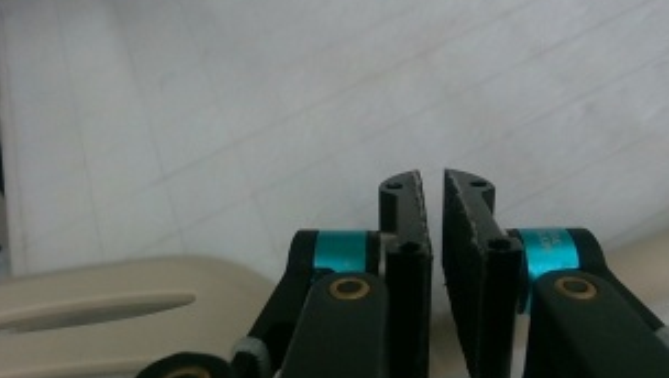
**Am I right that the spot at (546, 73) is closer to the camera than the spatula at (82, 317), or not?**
No.

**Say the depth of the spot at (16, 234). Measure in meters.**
0.158 meters.

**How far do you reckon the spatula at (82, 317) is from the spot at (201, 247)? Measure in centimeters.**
3.3 centimeters.

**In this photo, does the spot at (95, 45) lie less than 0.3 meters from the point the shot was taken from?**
Yes.

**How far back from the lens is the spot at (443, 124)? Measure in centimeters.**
13.8 centimeters.

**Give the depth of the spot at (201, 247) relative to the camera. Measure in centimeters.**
13.9 centimeters.

